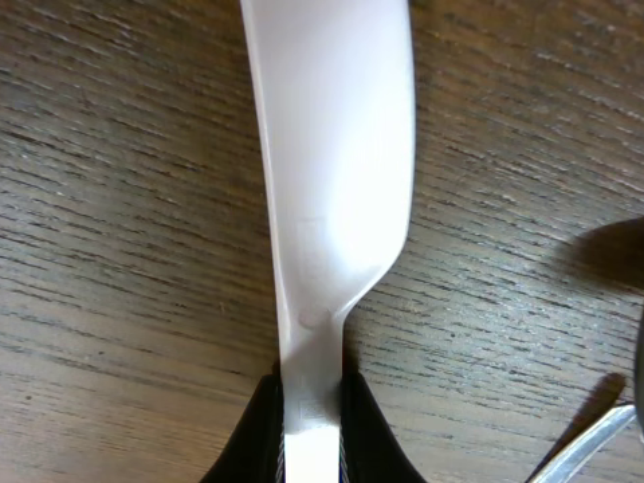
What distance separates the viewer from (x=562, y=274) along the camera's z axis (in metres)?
0.076

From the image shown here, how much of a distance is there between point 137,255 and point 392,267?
0.149 feet

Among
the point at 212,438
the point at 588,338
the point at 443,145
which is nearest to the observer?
the point at 443,145

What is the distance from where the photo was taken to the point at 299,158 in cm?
6.4

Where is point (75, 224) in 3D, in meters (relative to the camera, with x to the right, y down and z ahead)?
(-0.043, -0.003, 0.075)

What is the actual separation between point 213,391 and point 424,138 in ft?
0.238

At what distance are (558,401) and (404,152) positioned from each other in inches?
2.84

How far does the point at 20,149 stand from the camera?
2.62 inches

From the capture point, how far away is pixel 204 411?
104 millimetres

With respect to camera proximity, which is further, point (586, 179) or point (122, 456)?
point (122, 456)

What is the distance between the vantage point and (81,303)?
0.085 meters

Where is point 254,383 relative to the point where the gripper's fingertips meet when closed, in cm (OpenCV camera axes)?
(-1.3, -0.2, 0.2)

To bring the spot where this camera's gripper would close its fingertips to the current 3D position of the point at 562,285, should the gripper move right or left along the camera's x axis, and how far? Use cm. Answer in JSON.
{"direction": "right", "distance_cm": 4.5}

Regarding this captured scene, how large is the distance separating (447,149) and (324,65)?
0.071 ft

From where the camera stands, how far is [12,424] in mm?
111

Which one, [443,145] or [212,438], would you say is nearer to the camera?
[443,145]

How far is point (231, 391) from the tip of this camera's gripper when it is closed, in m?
0.019

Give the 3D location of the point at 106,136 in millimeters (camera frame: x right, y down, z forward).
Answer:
(-32, -16, 65)

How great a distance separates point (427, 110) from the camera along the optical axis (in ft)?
0.198

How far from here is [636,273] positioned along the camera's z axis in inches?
2.97

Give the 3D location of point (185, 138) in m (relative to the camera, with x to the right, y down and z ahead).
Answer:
(-0.020, -0.015, 0.064)

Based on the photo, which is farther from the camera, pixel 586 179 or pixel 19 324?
pixel 19 324

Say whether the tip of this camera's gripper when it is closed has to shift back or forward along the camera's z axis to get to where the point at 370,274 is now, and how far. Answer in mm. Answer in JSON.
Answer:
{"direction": "back", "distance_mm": 19}

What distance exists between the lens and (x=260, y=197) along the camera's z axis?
2.74 inches

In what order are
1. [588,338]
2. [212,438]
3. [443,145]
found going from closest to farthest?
[443,145]
[588,338]
[212,438]

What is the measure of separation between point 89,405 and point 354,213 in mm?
84

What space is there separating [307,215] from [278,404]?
0.114 feet
